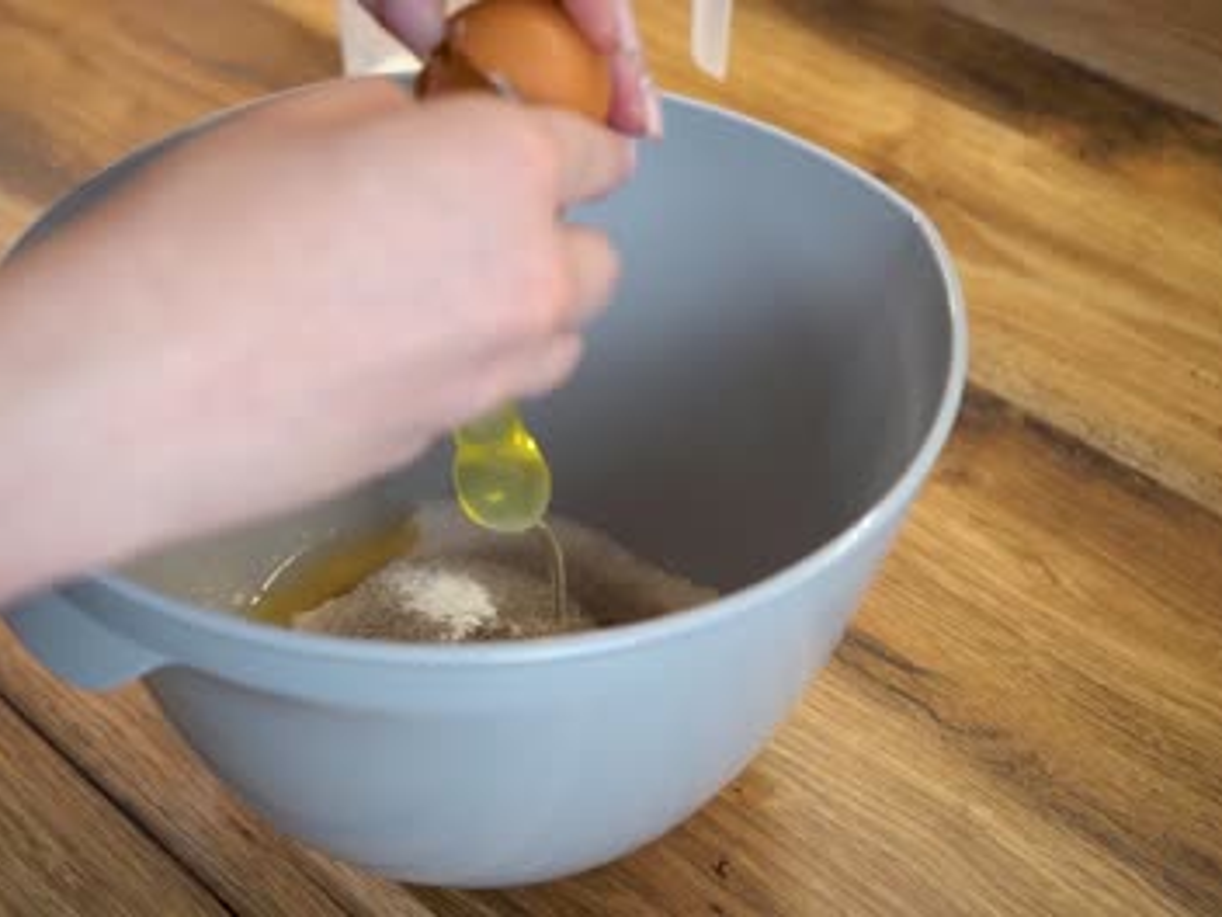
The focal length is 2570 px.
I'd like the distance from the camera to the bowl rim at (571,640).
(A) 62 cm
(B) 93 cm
(A)
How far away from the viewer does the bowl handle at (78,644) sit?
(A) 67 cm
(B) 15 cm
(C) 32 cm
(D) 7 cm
(A)
